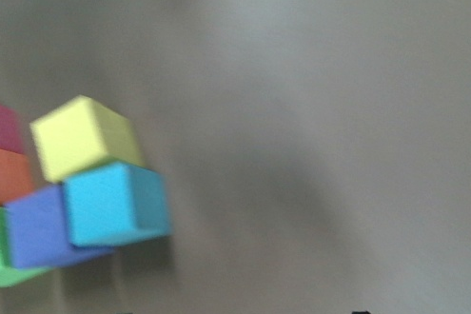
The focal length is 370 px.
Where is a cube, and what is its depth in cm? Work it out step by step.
Pixel: (83, 136)
Endpoints: (36, 145), (130, 126)
Span in the image = √((130 - 36)² + (145 - 126)²) = 96 px
Real span ≈ 8.6 cm
Depth = focal length × real span / span in the image = 370 × 8.6 / 96 = 33.1 cm
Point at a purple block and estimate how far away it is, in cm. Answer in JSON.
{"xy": [39, 243], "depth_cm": 31.3}
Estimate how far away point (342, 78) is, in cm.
34.1
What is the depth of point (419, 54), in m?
0.329
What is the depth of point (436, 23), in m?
0.330
